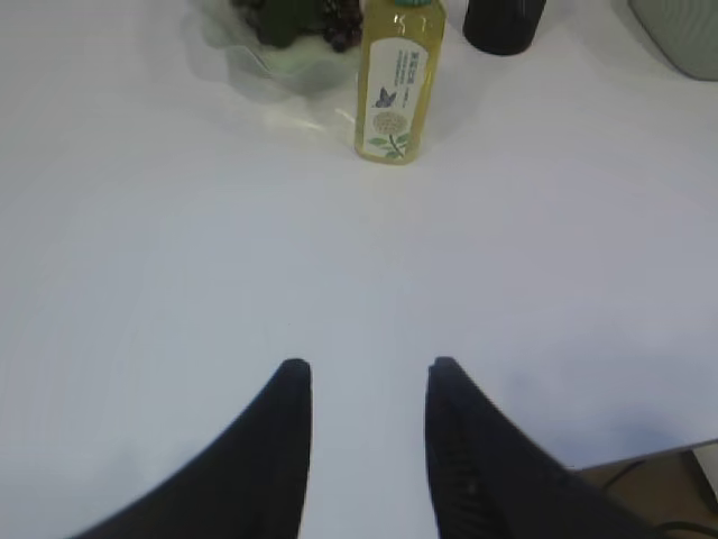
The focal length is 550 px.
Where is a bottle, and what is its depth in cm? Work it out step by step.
Position in the image: (402, 38)
Opposite edges: (359, 76), (432, 83)
Size in pixels = sqrt((432 - 359)^2 + (83 - 76)^2) = 73 px
Real size ≈ 5.8 cm
Distance from the camera = focal length * real size / size in pixels = 550 * 5.8 / 73 = 43.7 cm
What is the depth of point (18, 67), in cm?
54.6
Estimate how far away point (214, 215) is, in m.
0.46
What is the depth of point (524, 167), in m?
0.52
